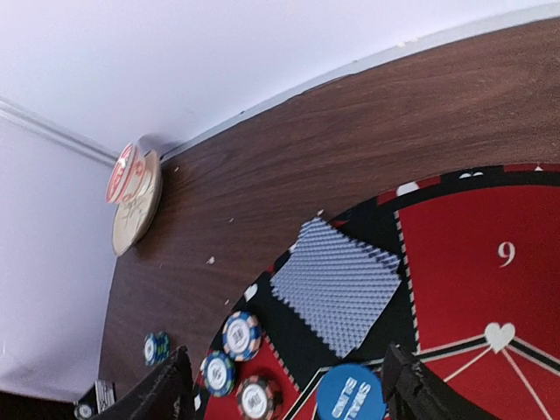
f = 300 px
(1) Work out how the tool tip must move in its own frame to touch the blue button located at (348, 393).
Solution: 0.037 metres right, 0.077 metres down and 0.033 metres forward
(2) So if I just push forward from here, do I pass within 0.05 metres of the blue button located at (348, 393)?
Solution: nope
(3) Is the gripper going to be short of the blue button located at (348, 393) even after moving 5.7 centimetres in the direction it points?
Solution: nope
